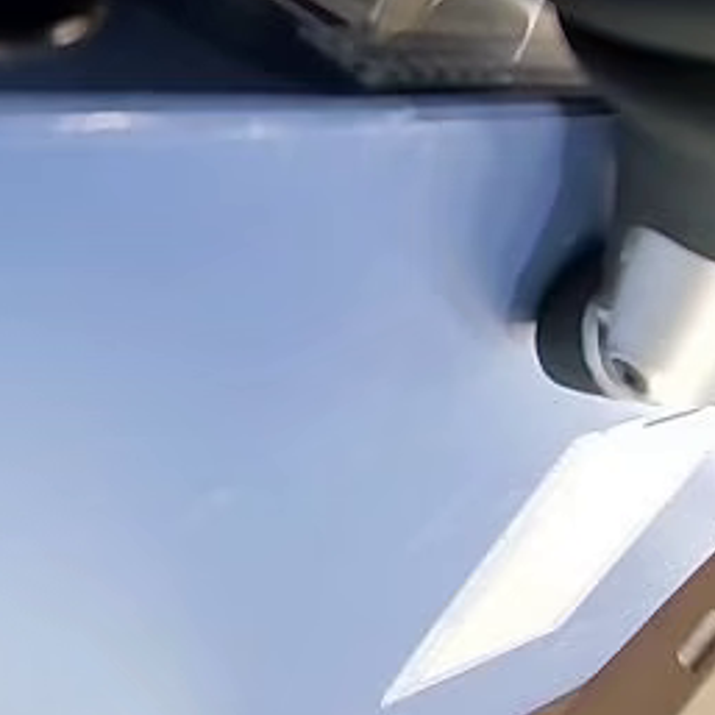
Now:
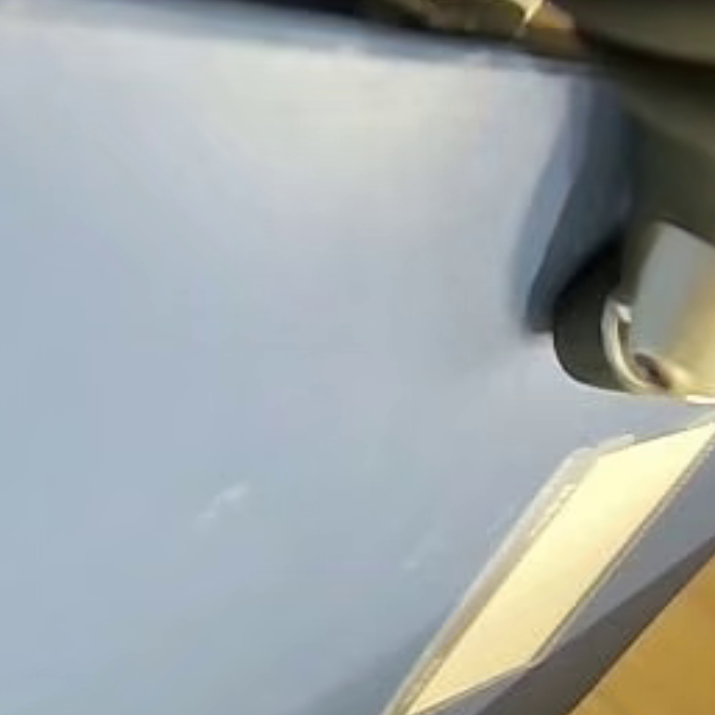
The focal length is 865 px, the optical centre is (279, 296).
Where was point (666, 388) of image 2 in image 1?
on the gripper
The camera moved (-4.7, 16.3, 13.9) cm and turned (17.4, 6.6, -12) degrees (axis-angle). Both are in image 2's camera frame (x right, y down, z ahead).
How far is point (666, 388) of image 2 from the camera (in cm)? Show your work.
Same point in image 1: it moves with the camera, so can't triangulate
Depth by eye ≈ 9.3 cm
